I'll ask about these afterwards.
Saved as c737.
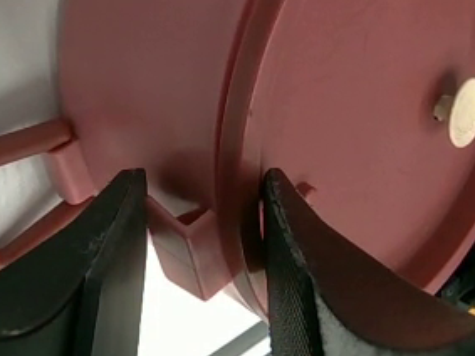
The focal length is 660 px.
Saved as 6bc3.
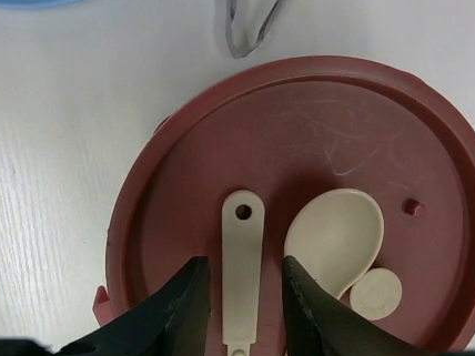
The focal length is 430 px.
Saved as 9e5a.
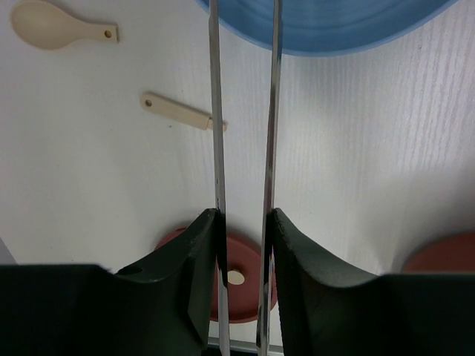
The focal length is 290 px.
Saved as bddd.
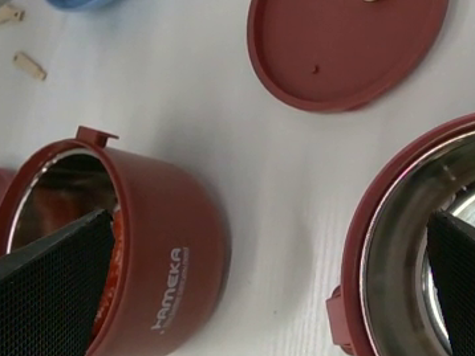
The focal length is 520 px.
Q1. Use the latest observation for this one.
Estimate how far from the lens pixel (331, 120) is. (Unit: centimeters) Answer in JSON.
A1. {"estimate_cm": 32.9}

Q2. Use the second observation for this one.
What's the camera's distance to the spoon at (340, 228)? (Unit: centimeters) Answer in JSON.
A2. {"estimate_cm": 14.7}

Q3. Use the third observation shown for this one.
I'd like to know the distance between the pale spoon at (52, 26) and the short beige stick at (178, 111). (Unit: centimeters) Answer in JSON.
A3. {"estimate_cm": 10.9}

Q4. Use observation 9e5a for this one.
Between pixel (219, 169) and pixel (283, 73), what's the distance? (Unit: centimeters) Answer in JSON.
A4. {"estimate_cm": 9.7}

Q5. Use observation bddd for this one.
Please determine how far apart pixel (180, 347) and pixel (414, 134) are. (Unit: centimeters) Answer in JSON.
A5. {"estimate_cm": 22.0}

